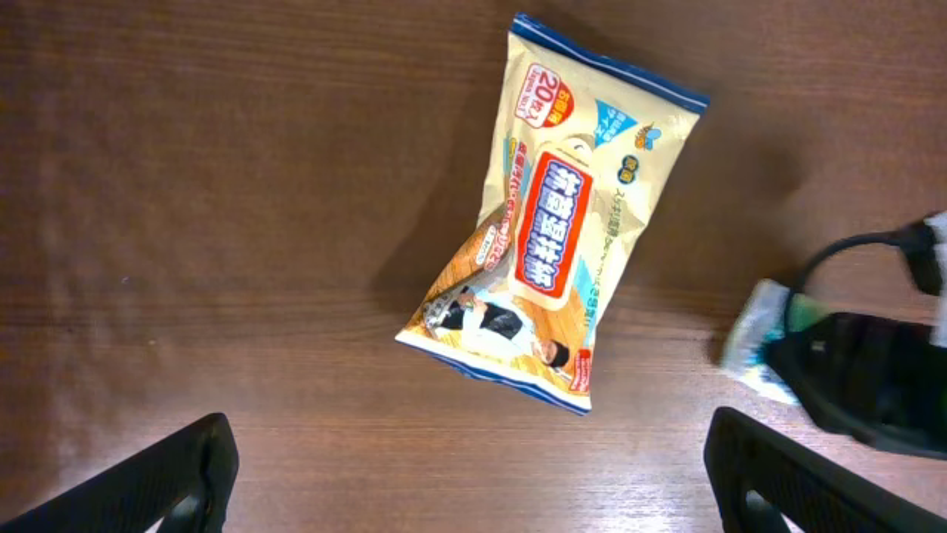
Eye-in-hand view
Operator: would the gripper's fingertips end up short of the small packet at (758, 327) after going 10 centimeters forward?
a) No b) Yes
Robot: b)
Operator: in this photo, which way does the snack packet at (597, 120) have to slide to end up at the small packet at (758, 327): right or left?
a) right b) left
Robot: a)
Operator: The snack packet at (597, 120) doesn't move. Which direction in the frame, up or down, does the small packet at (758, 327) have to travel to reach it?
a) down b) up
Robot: b)
